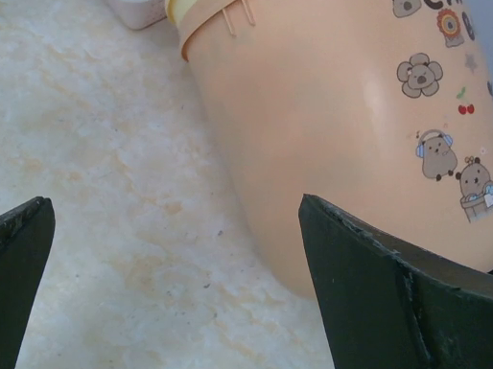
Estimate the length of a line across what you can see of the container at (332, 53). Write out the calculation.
Physical size ≈ 19.8 cm
Edges: (216, 135), (484, 61)
Size in pixels = sqrt((484 - 216)^2 + (135 - 61)^2) = 278 px
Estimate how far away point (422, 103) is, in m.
0.270
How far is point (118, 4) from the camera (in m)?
0.483
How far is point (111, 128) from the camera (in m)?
0.481
